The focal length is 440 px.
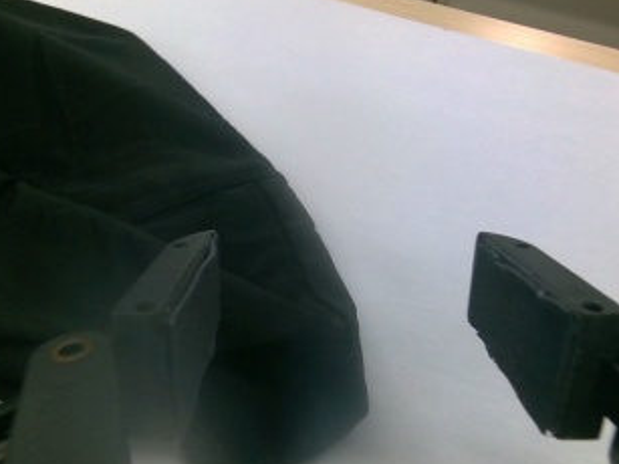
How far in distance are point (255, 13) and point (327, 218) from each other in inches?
8.27

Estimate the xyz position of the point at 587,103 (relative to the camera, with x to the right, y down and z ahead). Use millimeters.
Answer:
(175, -81, 275)

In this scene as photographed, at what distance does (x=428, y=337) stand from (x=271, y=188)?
0.274ft

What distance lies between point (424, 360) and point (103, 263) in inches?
4.60

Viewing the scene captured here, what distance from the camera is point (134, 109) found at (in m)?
0.198

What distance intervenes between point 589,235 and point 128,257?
0.643ft

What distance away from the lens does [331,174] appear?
0.215m

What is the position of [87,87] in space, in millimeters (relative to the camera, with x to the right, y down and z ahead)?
(-103, -67, 202)

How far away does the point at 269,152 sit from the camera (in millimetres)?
222

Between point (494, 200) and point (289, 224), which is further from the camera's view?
point (494, 200)

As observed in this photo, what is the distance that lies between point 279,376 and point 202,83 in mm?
193

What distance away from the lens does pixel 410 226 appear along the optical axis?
0.642 ft

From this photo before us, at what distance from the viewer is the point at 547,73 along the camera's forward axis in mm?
297

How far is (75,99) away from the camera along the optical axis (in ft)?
0.656

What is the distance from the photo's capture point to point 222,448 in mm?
109

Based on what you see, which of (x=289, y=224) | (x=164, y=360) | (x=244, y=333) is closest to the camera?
(x=164, y=360)

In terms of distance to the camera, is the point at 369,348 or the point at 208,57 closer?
the point at 369,348

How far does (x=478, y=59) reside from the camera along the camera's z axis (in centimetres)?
30.3

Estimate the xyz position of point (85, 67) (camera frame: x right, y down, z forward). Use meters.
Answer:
(-0.106, -0.078, 0.206)

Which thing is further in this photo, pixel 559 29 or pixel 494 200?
pixel 559 29

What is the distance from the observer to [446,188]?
21.4cm

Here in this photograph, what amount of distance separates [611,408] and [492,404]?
8.4 cm

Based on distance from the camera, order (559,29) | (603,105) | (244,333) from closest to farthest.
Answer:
(244,333) < (603,105) < (559,29)
